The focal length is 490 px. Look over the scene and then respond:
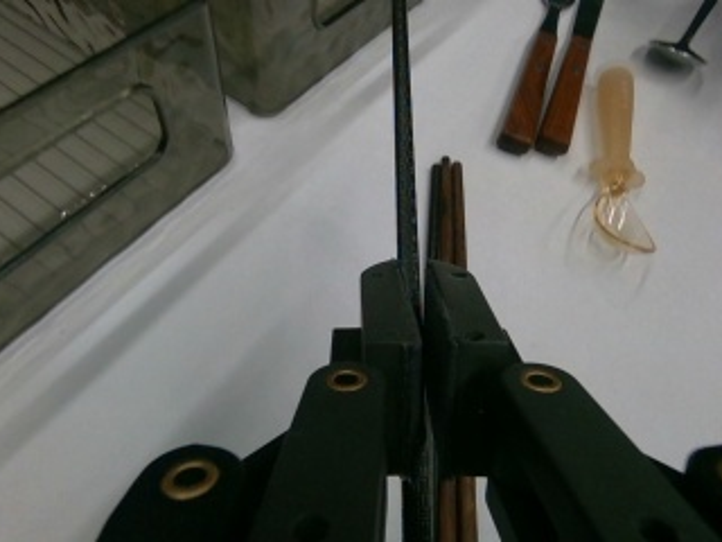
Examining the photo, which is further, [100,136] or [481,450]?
[100,136]

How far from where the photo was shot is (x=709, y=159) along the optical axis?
259 millimetres

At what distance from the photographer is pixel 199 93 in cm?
17.9

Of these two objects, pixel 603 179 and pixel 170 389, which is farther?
pixel 603 179

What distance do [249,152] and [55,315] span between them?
4.11 inches

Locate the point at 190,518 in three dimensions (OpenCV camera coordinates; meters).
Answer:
(-0.018, 0.026, 0.051)

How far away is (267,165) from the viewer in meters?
0.225

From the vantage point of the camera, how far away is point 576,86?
0.258m

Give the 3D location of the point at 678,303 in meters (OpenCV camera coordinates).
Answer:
(0.139, 0.014, 0.211)

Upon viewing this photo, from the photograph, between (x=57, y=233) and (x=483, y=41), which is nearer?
(x=57, y=233)

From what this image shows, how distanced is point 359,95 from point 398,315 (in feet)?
0.637

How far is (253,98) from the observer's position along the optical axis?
230mm

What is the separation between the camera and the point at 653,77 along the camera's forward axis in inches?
11.35

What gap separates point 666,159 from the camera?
25.5 centimetres

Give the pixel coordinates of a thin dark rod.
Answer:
(402, 125)

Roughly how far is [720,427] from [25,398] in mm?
254

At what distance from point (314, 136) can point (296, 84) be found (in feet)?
0.092

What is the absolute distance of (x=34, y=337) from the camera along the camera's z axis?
0.577ft
